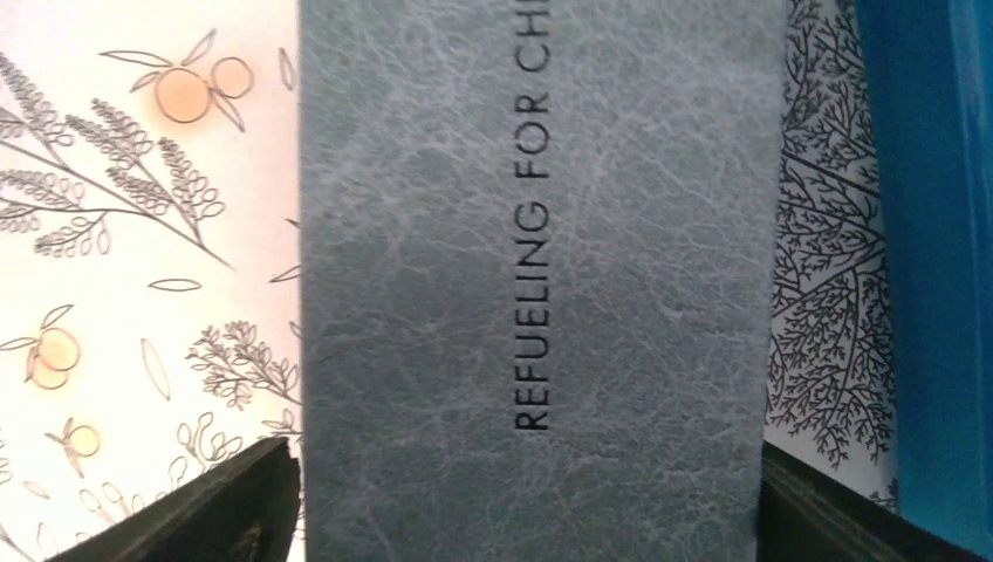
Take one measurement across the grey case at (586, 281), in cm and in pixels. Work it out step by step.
True size ≈ 6.2 cm
Edges: (303, 281), (769, 281)
Apparent size = 769 − 303 = 466 px
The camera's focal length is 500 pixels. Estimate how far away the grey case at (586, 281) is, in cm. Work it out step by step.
Depth = focal length × true size ÷ apparent size = 500 × 6.2 ÷ 466 = 6.7 cm
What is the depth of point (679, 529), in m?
0.069
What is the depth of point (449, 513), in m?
0.069
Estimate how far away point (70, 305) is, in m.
0.106
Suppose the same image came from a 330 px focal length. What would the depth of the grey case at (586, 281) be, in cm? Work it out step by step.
Depth = focal length × true size ÷ apparent size = 330 × 6.2 ÷ 466 = 4.4 cm
